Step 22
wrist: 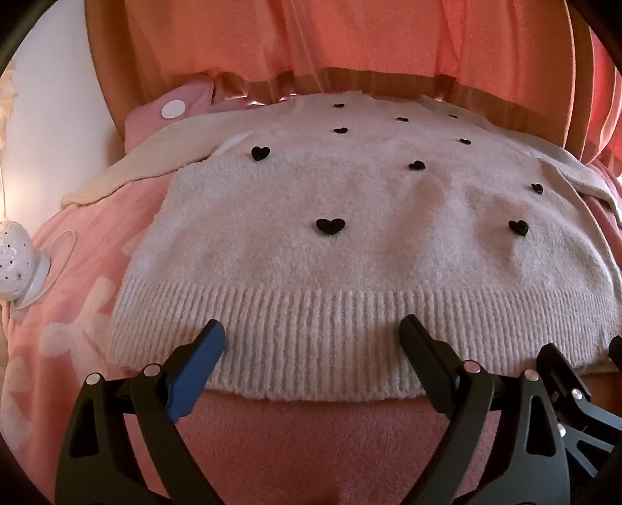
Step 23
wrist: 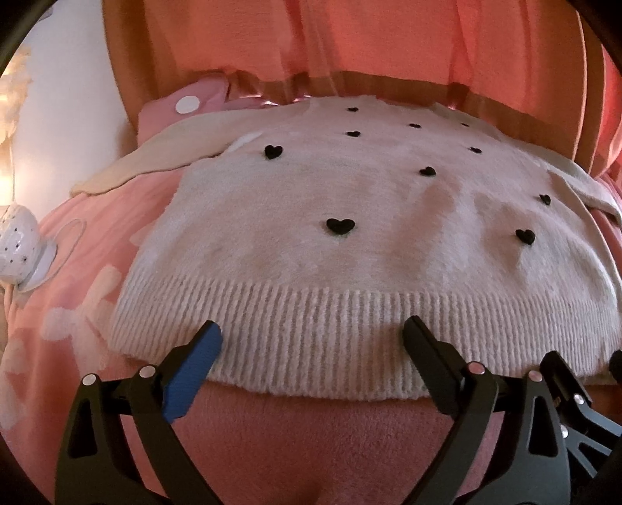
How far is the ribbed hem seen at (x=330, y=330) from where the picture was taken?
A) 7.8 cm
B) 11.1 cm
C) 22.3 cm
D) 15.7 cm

B) 11.1 cm

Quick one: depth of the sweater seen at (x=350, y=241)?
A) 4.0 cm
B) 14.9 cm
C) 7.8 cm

B) 14.9 cm

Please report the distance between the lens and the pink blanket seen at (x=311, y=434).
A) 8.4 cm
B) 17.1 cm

A) 8.4 cm

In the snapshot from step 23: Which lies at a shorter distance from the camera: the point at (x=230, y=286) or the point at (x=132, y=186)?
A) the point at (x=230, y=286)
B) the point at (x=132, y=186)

A) the point at (x=230, y=286)

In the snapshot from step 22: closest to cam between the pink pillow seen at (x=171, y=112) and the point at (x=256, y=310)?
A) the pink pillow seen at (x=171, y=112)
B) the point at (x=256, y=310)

B) the point at (x=256, y=310)

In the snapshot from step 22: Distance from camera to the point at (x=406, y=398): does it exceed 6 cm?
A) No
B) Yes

B) Yes

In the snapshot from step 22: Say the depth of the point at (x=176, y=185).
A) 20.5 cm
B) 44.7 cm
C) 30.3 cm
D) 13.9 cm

A) 20.5 cm

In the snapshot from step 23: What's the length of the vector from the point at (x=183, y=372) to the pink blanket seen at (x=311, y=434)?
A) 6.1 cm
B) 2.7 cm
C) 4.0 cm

A) 6.1 cm

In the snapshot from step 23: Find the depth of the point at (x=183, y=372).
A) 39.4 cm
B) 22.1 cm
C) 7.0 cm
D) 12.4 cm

C) 7.0 cm

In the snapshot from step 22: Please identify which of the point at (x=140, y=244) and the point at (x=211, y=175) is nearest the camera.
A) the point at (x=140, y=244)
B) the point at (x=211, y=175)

A) the point at (x=140, y=244)

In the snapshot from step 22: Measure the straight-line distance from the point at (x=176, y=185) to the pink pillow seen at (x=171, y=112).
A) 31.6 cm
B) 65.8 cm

A) 31.6 cm

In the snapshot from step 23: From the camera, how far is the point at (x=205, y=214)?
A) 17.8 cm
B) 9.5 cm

A) 17.8 cm

